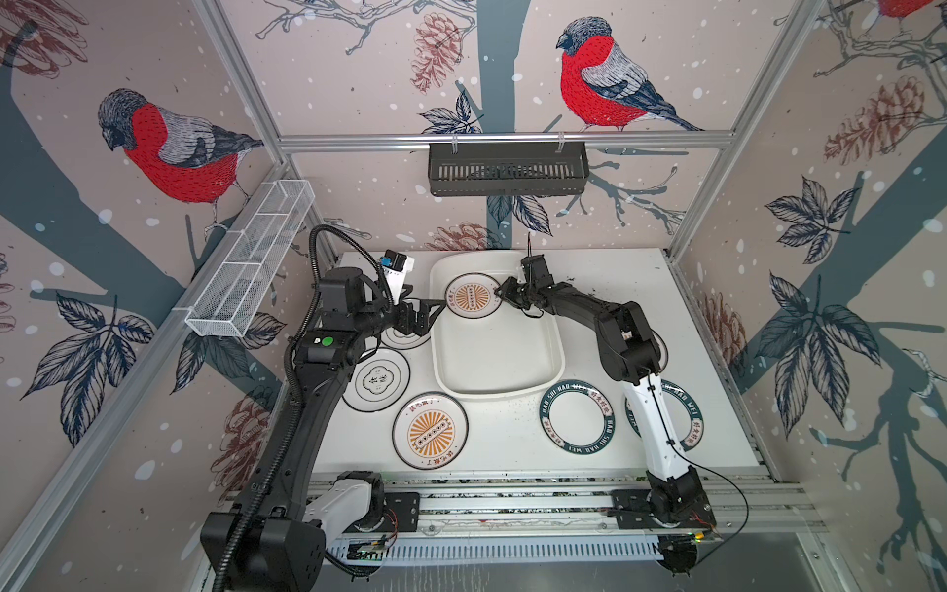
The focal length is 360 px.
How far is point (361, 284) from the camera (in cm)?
57.0
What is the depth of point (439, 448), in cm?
83.1
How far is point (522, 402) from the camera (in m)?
0.904
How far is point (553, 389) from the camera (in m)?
0.906
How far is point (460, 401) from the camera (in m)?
0.895
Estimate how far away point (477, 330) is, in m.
1.040
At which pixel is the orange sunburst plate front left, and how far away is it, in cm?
(430, 429), 85.6 cm
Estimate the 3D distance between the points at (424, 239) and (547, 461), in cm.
78.1
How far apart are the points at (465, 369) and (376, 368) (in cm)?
24.2
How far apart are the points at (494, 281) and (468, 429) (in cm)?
46.2
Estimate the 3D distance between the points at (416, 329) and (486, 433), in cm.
35.6
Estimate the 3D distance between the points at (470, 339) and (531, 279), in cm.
25.3
